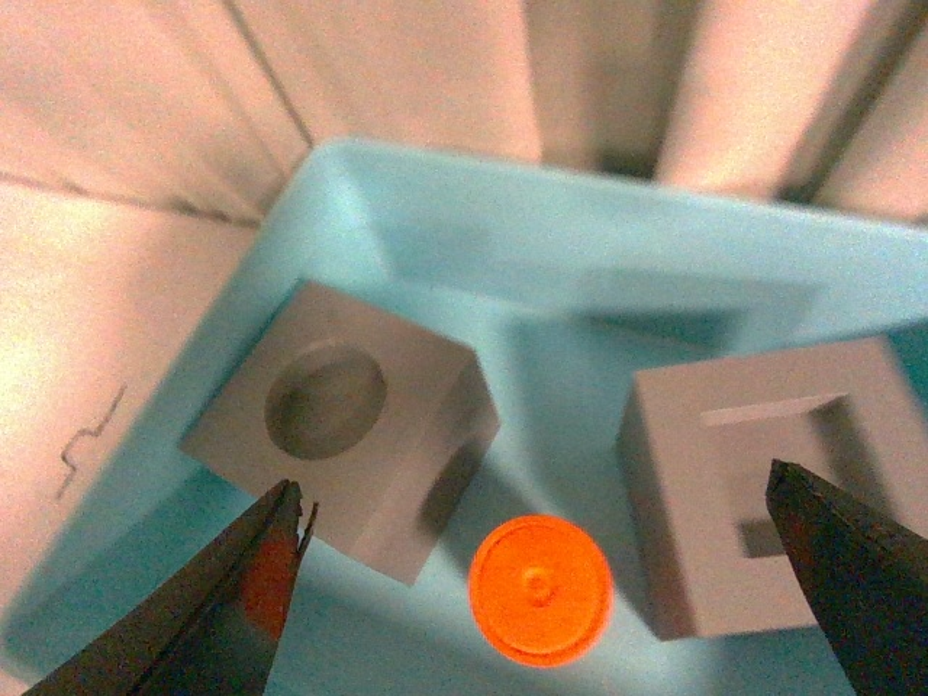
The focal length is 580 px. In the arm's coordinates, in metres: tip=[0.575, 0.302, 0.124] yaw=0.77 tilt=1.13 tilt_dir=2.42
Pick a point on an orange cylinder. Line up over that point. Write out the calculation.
Orange cylinder: pixel (540, 589)
Where the gripper would land: (538, 601)
Offset right in the image ~ 0.001 m
Offset up in the image ~ 0.004 m
Image right, in the arm's axes = (cos(yaw), sin(yaw)) = (cos(0.77), sin(0.77)) = (0.718, 0.696)
Image up, in the arm's axes = (-sin(yaw), cos(yaw)) = (-0.696, 0.718)
Move = offset right * image right + offset up * image up = 0.001 * (0.718, 0.696) + 0.004 * (-0.696, 0.718) = (-0.002, 0.004) m
Goal = tip + move = (0.575, 0.302) + (-0.002, 0.004) = (0.573, 0.306) m
Distance to move = sqrt((-0.002)**2 + 0.004**2) = 0.004 m
Lined up already (within 0.02 m)? 0.004 < 0.02, so yes
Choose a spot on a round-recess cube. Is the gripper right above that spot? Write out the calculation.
Round-recess cube: pixel (347, 421)
Where the gripper would land: (538, 601)
Offset right in the image ~ -0.070 m
Offset up in the image ~ 0.067 m
Image right, in the arm's axes = (cos(yaw), sin(yaw)) = (cos(0.77), sin(0.77)) = (0.718, 0.696)
Image up, in the arm's axes = (-sin(yaw), cos(yaw)) = (-0.696, 0.718)
Move = offset right * image right + offset up * image up = -0.070 * (0.718, 0.696) + 0.067 * (-0.696, 0.718) = (-0.097, -0.001) m
Goal = tip + move = (0.575, 0.302) + (-0.097, -0.001) = (0.478, 0.301) m
Distance to move = sqrt((-0.097)**2 + (-0.001)**2) = 0.097 m
Lined up (within 0.02 m)? 0.097 >= 0.02, so no
